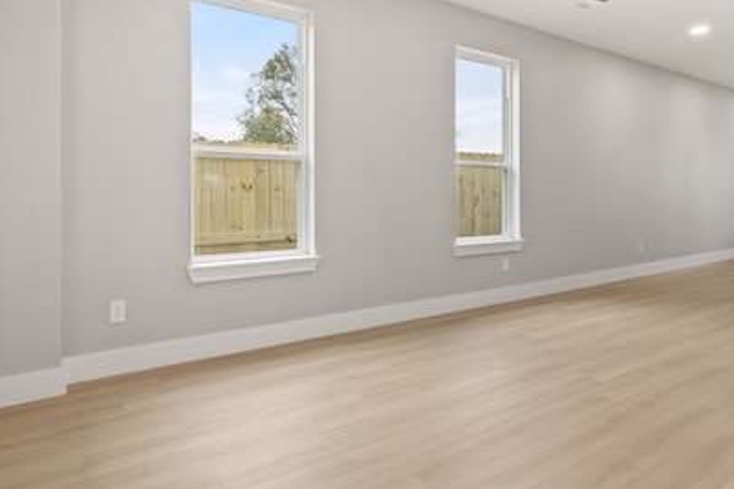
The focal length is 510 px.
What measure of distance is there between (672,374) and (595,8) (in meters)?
3.27

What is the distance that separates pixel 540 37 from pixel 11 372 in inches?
205

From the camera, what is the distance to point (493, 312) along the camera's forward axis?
14.9ft

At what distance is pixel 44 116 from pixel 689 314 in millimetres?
4999

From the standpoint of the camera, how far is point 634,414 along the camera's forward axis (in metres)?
2.49

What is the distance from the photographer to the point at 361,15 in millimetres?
3761

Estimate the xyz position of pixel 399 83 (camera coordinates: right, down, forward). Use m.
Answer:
(0.26, -1.31, 4.01)

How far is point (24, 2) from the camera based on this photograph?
236cm

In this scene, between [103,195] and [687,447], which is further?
[103,195]

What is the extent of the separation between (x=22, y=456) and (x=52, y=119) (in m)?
1.55

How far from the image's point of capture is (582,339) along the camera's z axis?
3.75 meters

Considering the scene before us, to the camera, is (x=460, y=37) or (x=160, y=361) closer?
(x=160, y=361)

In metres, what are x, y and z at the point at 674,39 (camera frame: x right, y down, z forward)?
(3.35, -2.25, 5.49)

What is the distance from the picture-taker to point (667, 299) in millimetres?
5154

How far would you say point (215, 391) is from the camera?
270cm

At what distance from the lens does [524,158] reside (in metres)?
5.04

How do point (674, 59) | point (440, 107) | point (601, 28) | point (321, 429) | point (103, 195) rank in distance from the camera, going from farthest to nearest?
point (674, 59), point (601, 28), point (440, 107), point (103, 195), point (321, 429)

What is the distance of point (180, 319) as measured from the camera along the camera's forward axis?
3.09m

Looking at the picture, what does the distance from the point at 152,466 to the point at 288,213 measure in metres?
1.98

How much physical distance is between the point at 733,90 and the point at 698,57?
2582 mm

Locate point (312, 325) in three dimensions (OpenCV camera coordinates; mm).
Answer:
(-398, 558, 3672)

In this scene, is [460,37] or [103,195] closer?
[103,195]

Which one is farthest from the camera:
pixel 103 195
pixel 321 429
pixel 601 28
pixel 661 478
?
pixel 601 28
